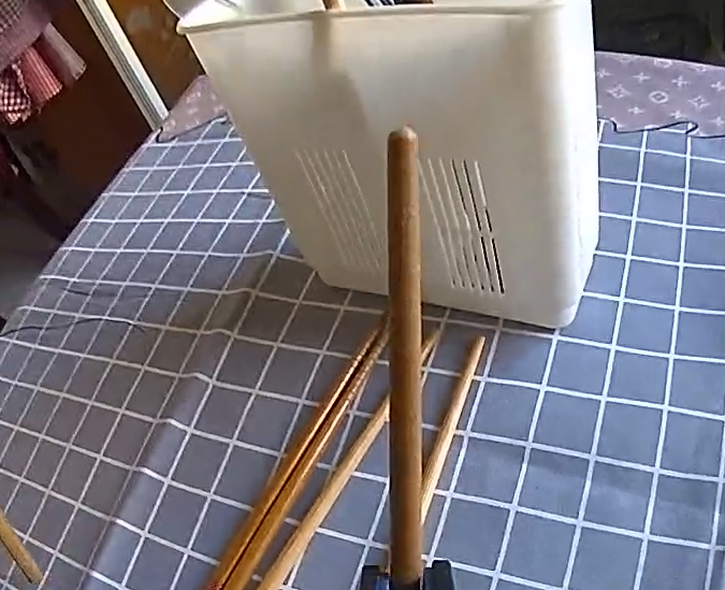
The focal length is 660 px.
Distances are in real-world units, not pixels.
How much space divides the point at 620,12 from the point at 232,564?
6.259ft

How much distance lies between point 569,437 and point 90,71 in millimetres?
1323

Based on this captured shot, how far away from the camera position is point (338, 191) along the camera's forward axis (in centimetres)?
27.0

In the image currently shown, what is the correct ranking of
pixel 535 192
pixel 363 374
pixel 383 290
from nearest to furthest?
1. pixel 535 192
2. pixel 363 374
3. pixel 383 290

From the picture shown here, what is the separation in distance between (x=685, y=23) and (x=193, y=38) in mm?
1877

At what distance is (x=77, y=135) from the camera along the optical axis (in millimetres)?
1416

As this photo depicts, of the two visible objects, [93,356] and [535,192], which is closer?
[535,192]

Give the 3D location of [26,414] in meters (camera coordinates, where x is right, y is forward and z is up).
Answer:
(-0.201, 0.355, -0.063)

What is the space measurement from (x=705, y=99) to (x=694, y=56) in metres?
1.467

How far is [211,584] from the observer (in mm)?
245

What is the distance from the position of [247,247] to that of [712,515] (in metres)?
0.282

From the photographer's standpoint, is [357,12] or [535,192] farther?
[535,192]

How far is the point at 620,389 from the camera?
25.7 cm

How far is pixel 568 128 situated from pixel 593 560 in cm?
15.2

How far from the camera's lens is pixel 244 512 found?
0.888 ft

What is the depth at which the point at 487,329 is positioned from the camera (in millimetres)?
297

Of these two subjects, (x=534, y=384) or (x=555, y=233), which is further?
(x=534, y=384)

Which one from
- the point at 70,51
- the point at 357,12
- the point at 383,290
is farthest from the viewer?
the point at 70,51

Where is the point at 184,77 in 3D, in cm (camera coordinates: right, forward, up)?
(-42.6, 150.8, 53.7)

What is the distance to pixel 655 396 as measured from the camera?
0.823ft

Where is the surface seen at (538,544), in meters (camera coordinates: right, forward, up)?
(0.065, 0.226, -0.091)

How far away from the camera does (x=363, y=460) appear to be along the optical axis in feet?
0.886

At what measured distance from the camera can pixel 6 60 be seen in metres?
1.131
